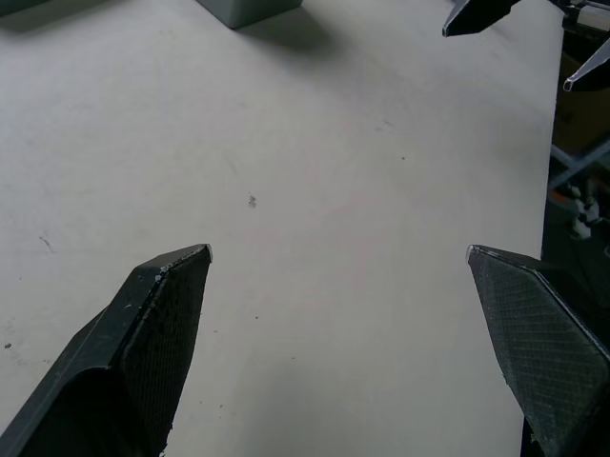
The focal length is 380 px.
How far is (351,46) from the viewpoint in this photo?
27.1cm

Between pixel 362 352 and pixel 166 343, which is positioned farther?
pixel 362 352

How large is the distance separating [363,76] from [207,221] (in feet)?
0.539

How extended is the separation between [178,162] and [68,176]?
43 mm

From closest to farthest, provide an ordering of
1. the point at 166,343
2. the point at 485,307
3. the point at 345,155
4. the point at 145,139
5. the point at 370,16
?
1. the point at 166,343
2. the point at 485,307
3. the point at 145,139
4. the point at 345,155
5. the point at 370,16

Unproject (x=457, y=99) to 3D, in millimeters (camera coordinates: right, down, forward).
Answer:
(118, -100, 291)

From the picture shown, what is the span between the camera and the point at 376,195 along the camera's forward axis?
20.1cm

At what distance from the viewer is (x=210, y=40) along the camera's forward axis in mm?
215

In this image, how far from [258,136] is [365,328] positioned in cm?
10.6

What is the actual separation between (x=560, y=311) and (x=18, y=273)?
149 millimetres

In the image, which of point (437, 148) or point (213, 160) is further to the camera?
point (437, 148)

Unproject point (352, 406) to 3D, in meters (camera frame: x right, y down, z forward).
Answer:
(0.017, 0.066, 0.137)

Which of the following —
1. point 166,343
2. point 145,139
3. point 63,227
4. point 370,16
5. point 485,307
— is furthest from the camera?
point 370,16

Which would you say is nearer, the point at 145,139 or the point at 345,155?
the point at 145,139

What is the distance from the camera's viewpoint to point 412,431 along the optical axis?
0.141 meters

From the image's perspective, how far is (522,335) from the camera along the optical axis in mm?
76

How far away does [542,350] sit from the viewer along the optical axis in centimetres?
6.9

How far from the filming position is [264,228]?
164 millimetres

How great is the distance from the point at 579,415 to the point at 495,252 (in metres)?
0.039

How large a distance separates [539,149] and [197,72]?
27.2 centimetres

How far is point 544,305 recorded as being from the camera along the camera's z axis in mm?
69

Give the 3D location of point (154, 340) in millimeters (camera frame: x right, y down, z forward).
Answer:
(-27, 20, 66)

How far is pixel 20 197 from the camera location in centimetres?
13.2
